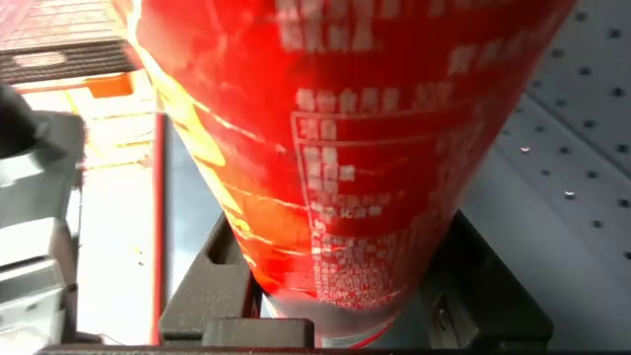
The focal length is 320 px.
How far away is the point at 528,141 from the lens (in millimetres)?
270

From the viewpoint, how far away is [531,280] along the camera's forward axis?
22.5 cm

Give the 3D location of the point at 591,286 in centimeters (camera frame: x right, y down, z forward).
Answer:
(19.4, 7.7, 22.4)

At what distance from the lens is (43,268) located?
0.336m

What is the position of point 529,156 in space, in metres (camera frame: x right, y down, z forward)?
(0.182, -0.017, 0.271)

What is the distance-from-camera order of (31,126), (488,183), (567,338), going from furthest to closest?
(31,126) > (488,183) > (567,338)

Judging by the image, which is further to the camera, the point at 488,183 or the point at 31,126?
the point at 31,126

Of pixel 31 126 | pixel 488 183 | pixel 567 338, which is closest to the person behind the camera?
pixel 567 338

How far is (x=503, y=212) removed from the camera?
262mm

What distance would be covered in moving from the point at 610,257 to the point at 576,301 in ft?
0.138

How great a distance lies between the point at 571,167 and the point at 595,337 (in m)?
0.117

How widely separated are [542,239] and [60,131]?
0.598m

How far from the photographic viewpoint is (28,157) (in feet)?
1.363

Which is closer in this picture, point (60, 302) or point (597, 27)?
point (597, 27)

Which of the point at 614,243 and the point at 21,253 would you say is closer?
the point at 614,243

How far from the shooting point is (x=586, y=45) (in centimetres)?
21.9

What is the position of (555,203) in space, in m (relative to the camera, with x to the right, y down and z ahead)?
(0.194, 0.022, 0.257)

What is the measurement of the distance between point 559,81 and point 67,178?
0.544m

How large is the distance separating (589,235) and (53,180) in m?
0.572

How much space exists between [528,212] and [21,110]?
22.86 inches

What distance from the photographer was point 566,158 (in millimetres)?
244

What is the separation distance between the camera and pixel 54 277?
1.101 ft

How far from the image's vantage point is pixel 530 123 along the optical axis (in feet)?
0.871
